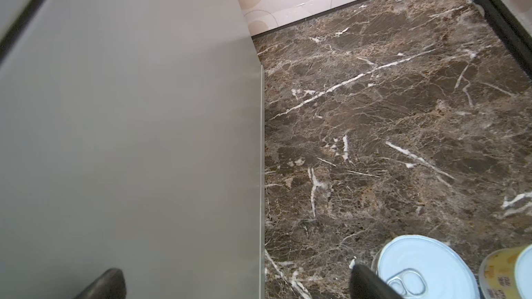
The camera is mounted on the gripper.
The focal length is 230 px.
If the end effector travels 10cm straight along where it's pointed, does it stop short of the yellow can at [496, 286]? Nope
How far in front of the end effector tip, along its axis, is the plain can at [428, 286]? Looks like 72mm.
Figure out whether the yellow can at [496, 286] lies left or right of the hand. Right, I think.
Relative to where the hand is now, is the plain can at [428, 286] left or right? Looks like right.
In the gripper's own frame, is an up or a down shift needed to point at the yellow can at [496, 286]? Move down.
